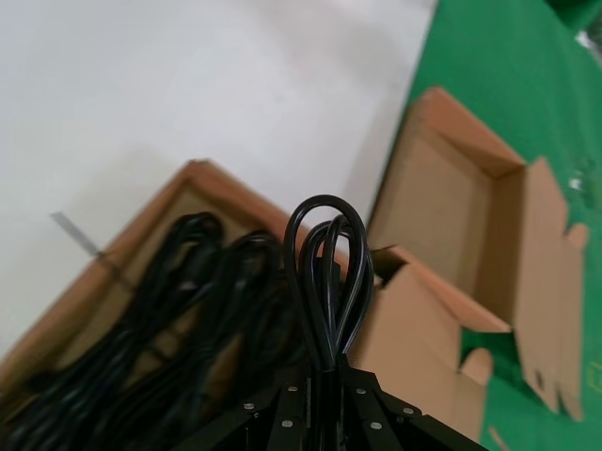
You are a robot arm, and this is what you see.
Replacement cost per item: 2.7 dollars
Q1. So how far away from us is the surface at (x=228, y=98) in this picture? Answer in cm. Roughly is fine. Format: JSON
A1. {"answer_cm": 36}

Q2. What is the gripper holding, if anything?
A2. The gripper is holding a looped black cable.

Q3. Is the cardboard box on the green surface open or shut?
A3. Open

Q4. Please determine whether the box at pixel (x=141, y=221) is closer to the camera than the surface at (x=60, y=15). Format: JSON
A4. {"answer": true}

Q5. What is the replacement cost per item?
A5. 2.7 dollars

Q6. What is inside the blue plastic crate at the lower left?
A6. It's a brown cardboard box, holding black cables.

